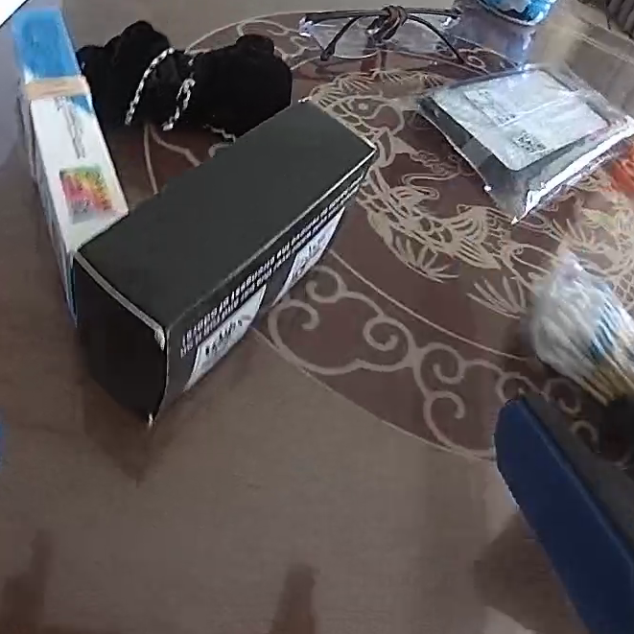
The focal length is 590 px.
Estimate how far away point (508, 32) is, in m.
0.458
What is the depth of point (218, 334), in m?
0.166
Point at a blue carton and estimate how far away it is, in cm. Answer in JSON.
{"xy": [66, 148], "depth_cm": 18.7}
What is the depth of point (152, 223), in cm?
15.2
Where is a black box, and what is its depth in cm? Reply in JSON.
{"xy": [220, 254], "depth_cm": 15.0}
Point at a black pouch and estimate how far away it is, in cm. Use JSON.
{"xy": [183, 85], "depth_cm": 24.3}
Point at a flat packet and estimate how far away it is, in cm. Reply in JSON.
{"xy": [531, 129], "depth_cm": 32.3}
